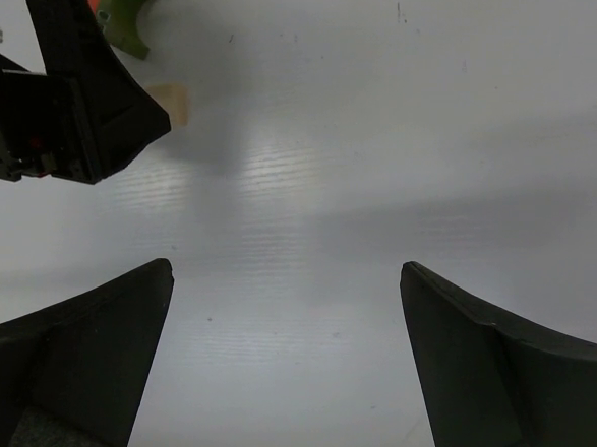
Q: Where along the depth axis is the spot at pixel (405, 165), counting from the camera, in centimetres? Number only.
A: 27.0
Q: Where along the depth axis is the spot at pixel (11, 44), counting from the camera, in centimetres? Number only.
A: 31.3
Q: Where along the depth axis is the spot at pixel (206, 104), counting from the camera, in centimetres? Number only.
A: 29.0
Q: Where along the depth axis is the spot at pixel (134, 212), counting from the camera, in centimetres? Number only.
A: 31.3
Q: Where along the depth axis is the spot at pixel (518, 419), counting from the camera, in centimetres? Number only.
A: 6.9
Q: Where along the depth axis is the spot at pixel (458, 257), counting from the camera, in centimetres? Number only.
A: 27.2
